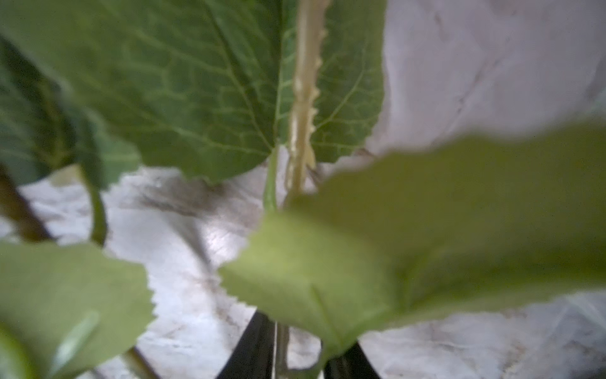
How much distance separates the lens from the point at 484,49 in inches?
2.59

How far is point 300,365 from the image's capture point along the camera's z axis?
0.360 ft

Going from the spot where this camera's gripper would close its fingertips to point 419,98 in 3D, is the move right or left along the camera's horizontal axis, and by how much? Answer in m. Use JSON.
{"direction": "right", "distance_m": 0.039}

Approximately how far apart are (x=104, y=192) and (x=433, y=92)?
0.114m

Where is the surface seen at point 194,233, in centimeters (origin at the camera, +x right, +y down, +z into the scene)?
(-3.9, 1.6, 8.1)

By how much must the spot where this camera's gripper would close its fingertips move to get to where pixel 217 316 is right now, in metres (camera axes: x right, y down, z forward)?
(-0.037, 0.002, 0.000)

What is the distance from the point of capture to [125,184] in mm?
72

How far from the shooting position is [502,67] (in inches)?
2.67

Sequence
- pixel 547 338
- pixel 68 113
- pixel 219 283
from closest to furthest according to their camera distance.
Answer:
pixel 68 113 → pixel 219 283 → pixel 547 338

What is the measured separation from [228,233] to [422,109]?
0.264 ft

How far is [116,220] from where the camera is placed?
0.251 feet

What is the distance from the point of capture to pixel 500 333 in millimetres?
111

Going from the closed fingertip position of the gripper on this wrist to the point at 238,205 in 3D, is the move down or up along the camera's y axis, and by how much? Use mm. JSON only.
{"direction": "up", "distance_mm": 45}

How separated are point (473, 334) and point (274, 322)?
106mm

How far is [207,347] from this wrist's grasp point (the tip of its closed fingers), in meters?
0.049

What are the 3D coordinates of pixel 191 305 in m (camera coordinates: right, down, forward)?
(-0.046, 0.047, 0.092)

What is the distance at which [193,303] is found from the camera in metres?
0.092

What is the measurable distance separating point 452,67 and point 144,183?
0.351 feet

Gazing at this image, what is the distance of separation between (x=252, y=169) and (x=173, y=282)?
57mm

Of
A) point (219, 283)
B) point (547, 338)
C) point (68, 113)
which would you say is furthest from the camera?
point (547, 338)

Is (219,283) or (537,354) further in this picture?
(537,354)

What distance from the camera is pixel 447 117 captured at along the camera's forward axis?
0.072 meters

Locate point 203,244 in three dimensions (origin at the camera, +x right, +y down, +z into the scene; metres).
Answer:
(-0.037, 0.020, 0.082)

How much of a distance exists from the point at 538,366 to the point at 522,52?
0.531ft

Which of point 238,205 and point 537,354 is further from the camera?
point 537,354

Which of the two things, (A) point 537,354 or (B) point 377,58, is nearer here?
(B) point 377,58

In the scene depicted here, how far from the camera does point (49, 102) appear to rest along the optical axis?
0.060 m
